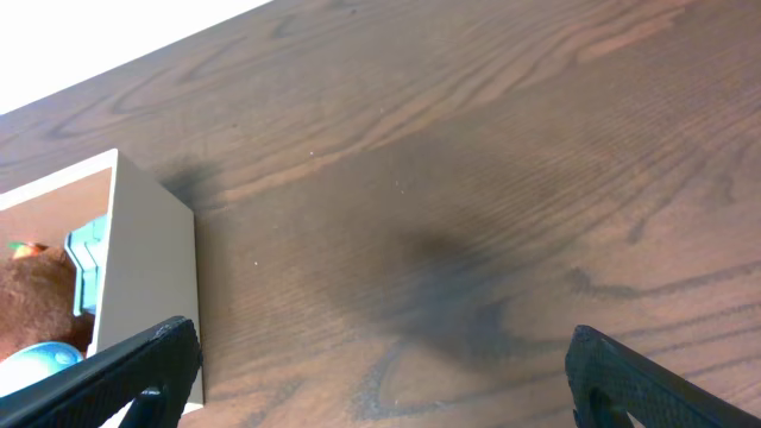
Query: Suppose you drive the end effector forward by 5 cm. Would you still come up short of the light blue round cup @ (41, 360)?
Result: yes
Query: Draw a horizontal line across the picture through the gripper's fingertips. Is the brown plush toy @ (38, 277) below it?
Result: no
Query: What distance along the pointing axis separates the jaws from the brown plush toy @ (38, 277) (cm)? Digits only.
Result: 17.5
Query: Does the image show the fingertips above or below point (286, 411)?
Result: above
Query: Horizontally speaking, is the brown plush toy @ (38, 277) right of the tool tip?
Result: no
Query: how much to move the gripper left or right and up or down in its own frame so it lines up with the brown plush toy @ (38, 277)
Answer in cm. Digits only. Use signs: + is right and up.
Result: (-26.4, -9.8)
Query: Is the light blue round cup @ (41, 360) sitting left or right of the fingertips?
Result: left
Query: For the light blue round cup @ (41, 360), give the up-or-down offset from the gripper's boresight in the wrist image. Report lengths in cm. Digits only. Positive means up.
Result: -12.0
